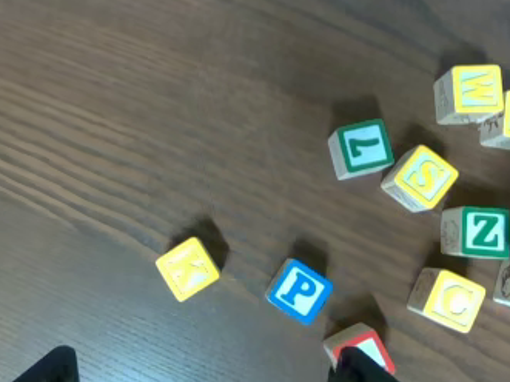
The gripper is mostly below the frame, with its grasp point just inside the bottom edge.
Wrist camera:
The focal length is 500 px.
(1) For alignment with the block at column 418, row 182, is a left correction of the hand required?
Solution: Nope
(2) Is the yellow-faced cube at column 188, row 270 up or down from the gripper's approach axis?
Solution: Down
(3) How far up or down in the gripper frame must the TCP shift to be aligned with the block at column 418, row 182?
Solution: Down by 5.4 centimeters
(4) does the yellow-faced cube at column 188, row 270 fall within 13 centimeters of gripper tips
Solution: Nope
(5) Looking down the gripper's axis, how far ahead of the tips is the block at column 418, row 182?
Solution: 21.1 centimeters
